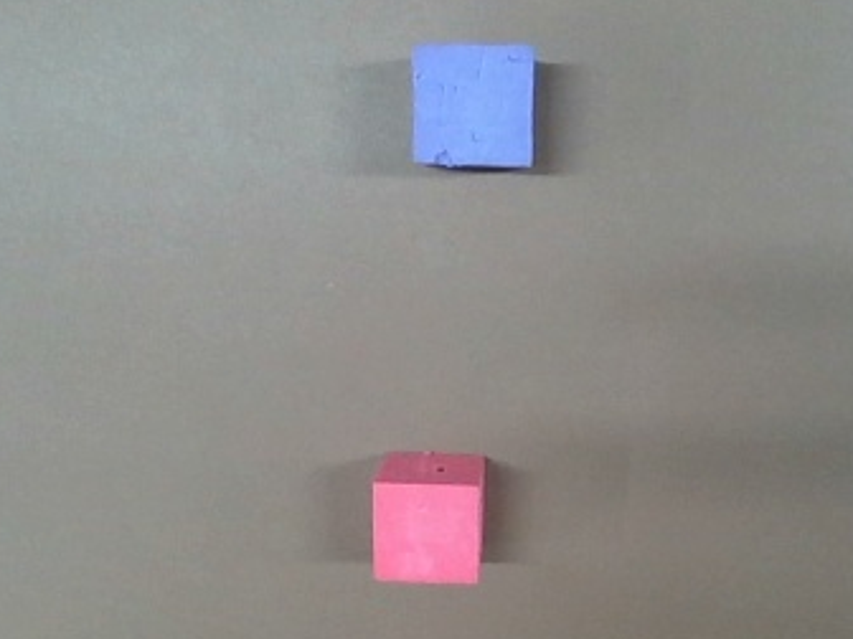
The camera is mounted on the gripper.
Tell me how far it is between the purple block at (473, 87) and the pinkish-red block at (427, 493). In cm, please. approx 21.6 cm
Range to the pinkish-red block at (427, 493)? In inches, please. I'd estimate 21.6 in.
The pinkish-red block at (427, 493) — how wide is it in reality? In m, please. That'd be about 0.060 m.
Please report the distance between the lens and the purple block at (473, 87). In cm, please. Approximately 49.5 cm.
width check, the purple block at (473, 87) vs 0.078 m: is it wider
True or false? False.
